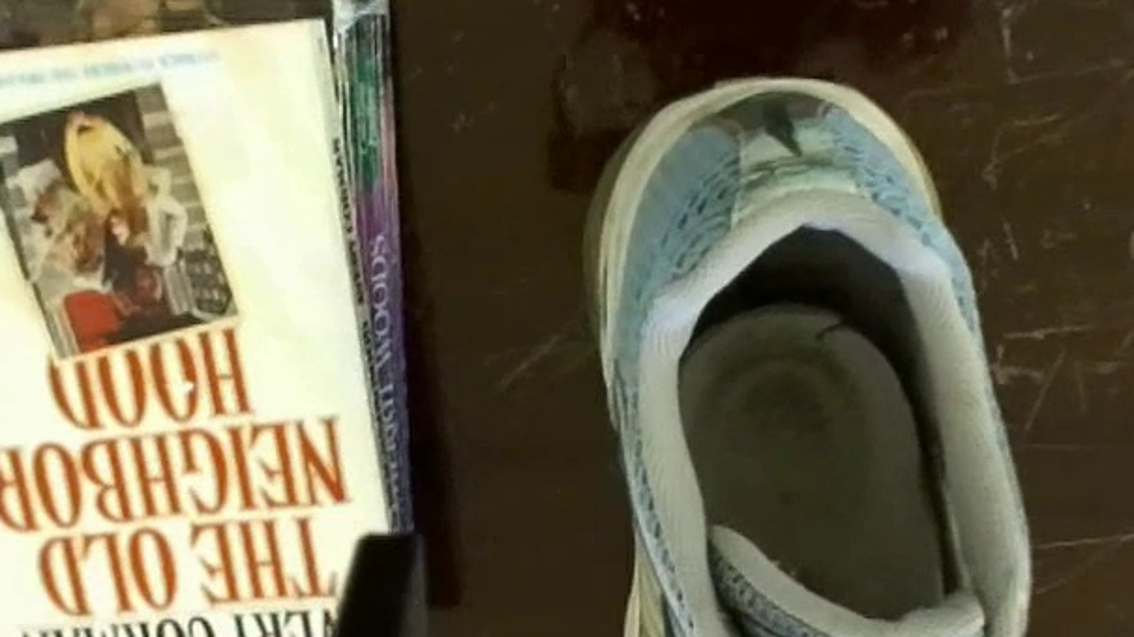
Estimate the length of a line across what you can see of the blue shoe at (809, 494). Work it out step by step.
Real span ~ 7.5 cm
Edge pixels: (638, 538), (1005, 445)
Span in pixels = sqrt((1005 - 638)**2 + (538 - 445)**2) = 379 px
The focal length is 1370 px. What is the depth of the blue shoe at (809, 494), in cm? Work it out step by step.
Depth = focal length * real span / span in pixels = 1370 * 7.5 / 379 = 27.1 cm
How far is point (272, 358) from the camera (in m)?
0.33
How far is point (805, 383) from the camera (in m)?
0.32
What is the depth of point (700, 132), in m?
0.28
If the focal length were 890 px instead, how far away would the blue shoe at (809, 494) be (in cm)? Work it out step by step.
Depth = focal length * real span / span in pixels = 890 * 7.5 / 379 = 17.6 cm
